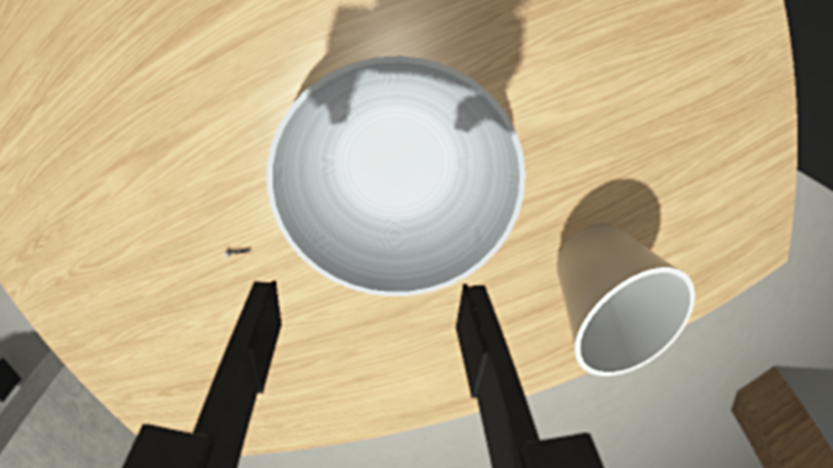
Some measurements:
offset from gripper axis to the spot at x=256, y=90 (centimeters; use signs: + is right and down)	-7.1, -5.1
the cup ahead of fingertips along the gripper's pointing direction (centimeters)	8.9
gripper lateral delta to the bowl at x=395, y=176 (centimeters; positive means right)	1.5
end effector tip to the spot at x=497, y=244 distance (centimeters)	11.7
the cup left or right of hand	right
